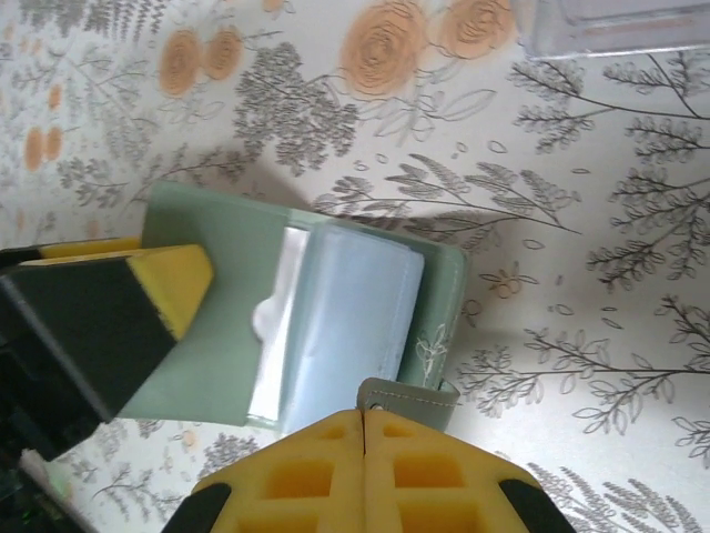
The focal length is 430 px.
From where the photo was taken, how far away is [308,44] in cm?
20.4

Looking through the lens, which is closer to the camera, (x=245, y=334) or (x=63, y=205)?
(x=245, y=334)

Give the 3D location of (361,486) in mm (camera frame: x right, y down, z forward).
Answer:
(0, 32, 63)

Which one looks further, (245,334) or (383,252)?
(245,334)

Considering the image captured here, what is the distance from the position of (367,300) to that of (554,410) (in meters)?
0.073

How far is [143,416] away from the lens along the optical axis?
0.195 metres

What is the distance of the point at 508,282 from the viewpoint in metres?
0.150

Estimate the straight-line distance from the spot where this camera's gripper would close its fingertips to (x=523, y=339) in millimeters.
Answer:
78

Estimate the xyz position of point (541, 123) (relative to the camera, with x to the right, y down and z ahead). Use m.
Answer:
(0.062, -0.048, 0.145)

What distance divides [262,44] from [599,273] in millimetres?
191

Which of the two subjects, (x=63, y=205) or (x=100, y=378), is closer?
(x=100, y=378)

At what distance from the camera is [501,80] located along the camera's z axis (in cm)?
15.3

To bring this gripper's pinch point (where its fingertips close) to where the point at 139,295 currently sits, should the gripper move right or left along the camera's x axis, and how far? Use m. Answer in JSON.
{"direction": "left", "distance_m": 0.077}

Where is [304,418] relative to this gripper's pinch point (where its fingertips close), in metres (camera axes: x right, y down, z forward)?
(-0.024, 0.029, 0.091)

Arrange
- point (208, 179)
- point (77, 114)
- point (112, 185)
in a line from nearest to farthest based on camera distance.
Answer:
point (208, 179)
point (112, 185)
point (77, 114)

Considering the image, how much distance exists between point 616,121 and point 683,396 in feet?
0.275

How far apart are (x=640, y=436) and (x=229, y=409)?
0.162m

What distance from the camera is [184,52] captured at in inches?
10.20

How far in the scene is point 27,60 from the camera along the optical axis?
1.292ft

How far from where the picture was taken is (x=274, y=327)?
0.195 m

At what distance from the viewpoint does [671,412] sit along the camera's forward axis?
0.405 ft

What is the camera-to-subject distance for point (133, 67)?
291mm

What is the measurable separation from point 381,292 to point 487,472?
0.096 meters

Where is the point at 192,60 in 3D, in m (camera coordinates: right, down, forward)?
(-0.098, -0.122, 0.255)

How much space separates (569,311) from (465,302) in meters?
0.035

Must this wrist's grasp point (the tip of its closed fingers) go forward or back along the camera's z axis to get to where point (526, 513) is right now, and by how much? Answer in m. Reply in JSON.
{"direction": "back", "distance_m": 0.038}

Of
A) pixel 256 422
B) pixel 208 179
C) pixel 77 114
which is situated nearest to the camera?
pixel 256 422
